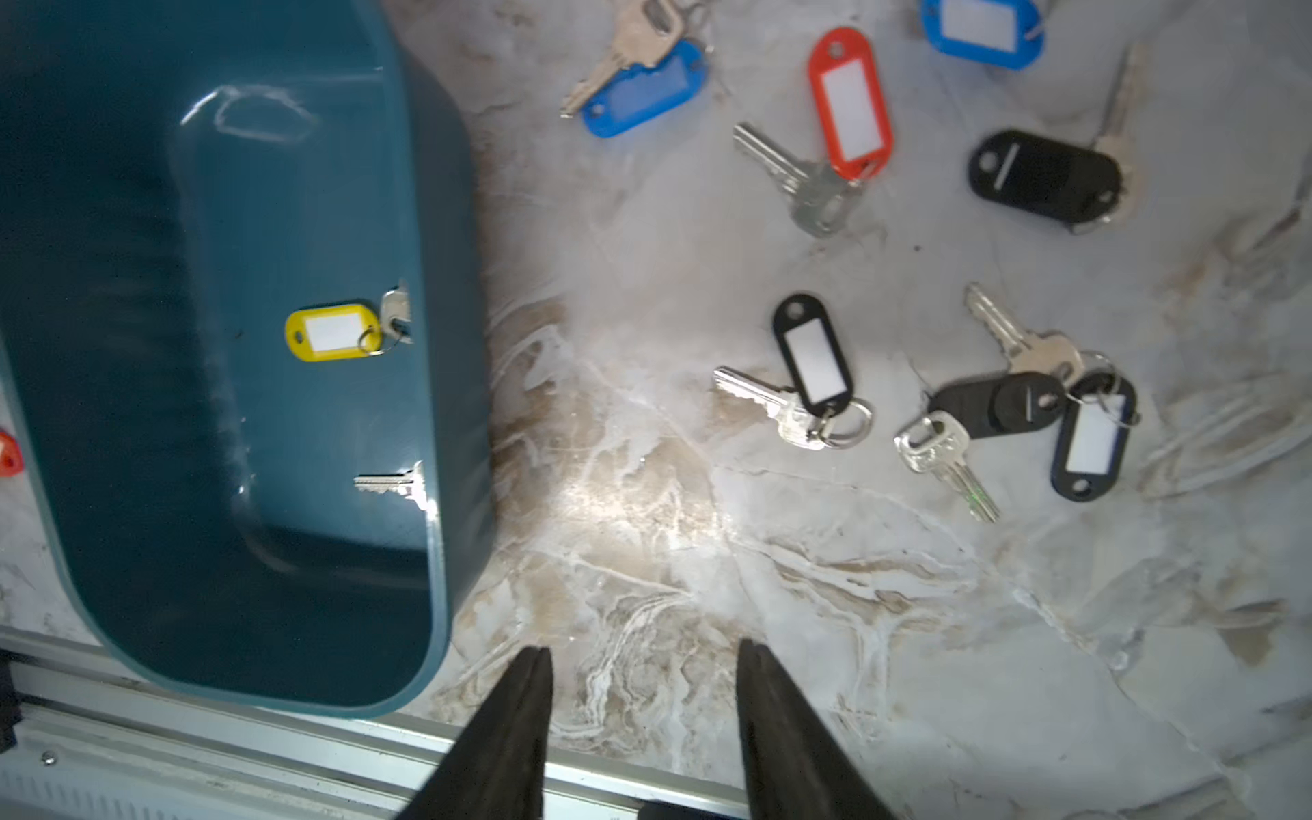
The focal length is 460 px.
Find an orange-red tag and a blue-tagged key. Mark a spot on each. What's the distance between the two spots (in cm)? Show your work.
Orange-red tag: at (844, 78), depth ≈ 16.4 cm
Blue-tagged key: at (644, 92), depth ≈ 17.2 cm
Difference across the image ≈ 7.1 cm
Depth difference = 17.2 − 16.4 = 0.8 cm
Straight-line distance = √(difference across the image² + depth difference²) = √(7.1² + 0.8²) = 7.1 cm
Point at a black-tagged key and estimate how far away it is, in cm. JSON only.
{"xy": [1059, 180], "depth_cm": 16.0}
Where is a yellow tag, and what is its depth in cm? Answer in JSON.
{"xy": [334, 331], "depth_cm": 20.8}
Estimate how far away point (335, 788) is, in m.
0.276
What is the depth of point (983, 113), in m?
0.163
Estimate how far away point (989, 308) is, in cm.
17.6
